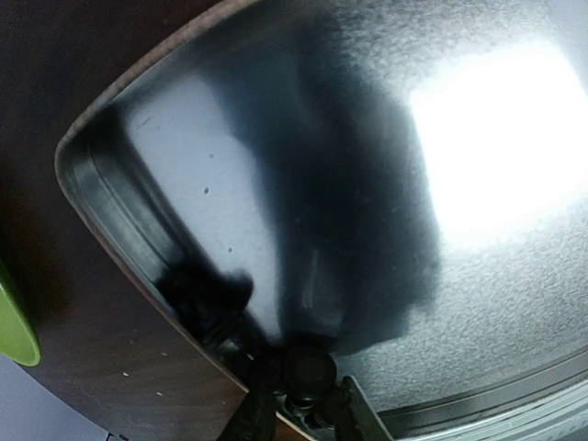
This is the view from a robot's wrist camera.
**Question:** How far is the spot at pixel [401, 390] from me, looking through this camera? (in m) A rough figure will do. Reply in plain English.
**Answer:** Along the camera's viewing axis, the spot at pixel [401, 390] is 0.12 m out.

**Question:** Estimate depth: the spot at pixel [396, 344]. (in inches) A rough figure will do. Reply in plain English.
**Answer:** The camera sees the spot at pixel [396, 344] at a depth of 4 in.

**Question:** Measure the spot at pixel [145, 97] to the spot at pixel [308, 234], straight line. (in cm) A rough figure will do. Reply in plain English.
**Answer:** Between the spot at pixel [145, 97] and the spot at pixel [308, 234], the distance is 5 cm.

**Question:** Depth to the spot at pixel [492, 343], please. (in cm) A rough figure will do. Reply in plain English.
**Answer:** From where the picture was taken, the spot at pixel [492, 343] is about 9 cm away.

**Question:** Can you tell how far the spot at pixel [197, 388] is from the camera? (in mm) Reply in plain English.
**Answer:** The depth of the spot at pixel [197, 388] is 135 mm.

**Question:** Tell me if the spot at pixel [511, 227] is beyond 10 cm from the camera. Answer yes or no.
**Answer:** no

